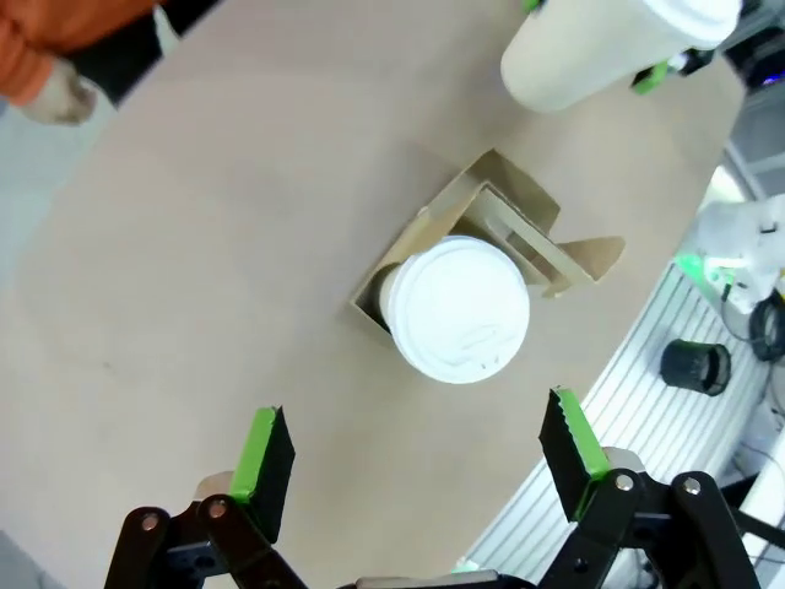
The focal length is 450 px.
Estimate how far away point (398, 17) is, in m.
0.434
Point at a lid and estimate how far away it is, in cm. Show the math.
Location: (459, 297)
Opposite edges: (398, 346), (521, 276)
Size in the image = √((521 - 398)² + (346 - 276)²) = 142 px
Actual size ≈ 8.9 cm
Depth = focal length × actual size / size in the image = 450 × 8.9 / 142 = 28.2 cm
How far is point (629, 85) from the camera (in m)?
0.480
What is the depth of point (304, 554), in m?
0.425
